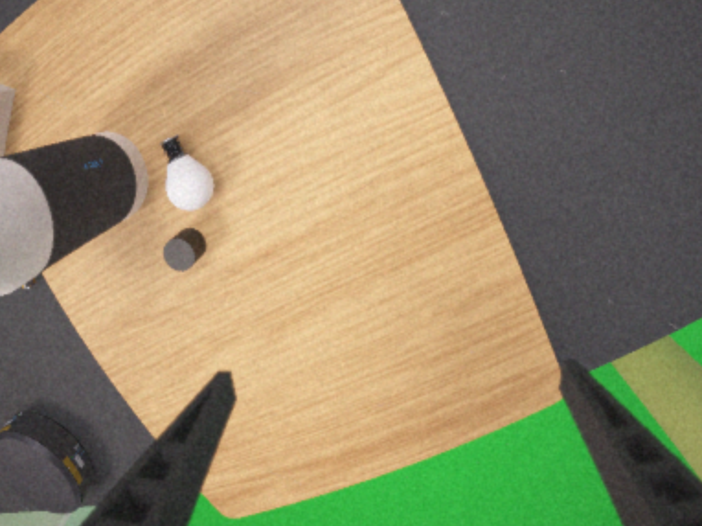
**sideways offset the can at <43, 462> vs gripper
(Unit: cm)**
25 centimeters to the left

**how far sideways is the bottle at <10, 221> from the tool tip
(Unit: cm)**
14 centimeters to the left

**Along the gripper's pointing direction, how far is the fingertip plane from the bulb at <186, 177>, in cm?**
approximately 16 centimeters

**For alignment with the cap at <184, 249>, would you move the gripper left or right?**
left

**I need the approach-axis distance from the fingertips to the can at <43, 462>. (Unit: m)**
approximately 0.14 meters

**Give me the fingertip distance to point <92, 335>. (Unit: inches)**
approximately 11 inches

